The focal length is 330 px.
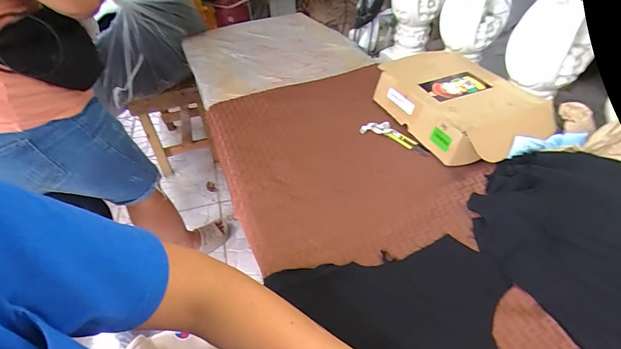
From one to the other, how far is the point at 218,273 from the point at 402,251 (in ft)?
0.95

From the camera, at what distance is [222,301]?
32.2 cm

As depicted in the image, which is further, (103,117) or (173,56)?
(173,56)

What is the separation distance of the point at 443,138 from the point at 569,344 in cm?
34.1

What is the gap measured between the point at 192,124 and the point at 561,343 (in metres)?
1.75

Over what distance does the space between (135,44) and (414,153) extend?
99.1 centimetres

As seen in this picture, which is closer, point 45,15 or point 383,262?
point 383,262

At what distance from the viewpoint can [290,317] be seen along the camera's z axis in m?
0.34

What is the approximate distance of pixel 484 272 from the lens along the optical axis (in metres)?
0.47

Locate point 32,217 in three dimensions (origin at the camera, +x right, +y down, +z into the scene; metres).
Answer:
(-0.185, 0.029, 0.218)

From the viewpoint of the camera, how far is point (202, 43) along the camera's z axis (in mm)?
1107

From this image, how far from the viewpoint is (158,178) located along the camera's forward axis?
3.097 feet

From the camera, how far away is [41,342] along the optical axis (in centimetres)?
21.4

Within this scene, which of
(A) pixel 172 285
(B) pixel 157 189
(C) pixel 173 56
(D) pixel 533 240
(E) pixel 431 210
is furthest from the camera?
(C) pixel 173 56

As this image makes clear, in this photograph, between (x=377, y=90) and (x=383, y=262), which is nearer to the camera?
(x=383, y=262)

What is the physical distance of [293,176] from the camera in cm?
60.8

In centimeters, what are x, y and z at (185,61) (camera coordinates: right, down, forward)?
(-43.1, -38.9, 112.5)

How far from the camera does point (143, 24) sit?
106.4 cm

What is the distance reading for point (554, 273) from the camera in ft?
1.43

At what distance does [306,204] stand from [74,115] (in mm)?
539

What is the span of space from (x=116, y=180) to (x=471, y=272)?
802 mm

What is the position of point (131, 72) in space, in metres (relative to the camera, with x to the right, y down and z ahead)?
(-0.615, -0.351, 1.127)

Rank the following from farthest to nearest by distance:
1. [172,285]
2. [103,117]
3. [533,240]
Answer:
[103,117] → [533,240] → [172,285]
